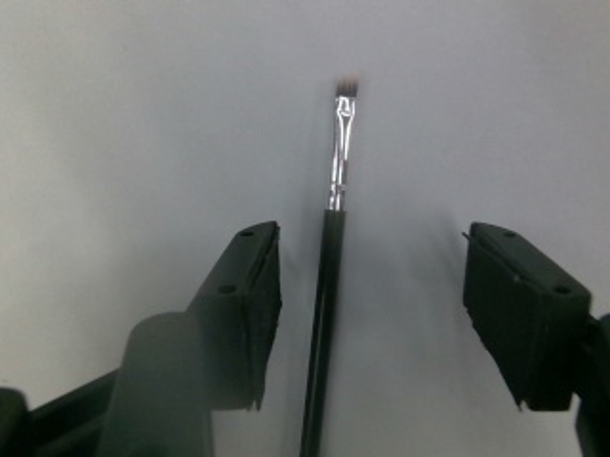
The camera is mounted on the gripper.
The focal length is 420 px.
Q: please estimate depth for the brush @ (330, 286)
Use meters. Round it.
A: 0.12
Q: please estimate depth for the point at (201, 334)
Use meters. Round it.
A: 0.07
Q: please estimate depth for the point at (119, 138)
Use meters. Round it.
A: 0.12
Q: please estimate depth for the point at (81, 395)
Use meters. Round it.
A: 0.06
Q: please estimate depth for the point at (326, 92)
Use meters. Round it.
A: 0.11
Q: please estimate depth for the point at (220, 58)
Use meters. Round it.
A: 0.11
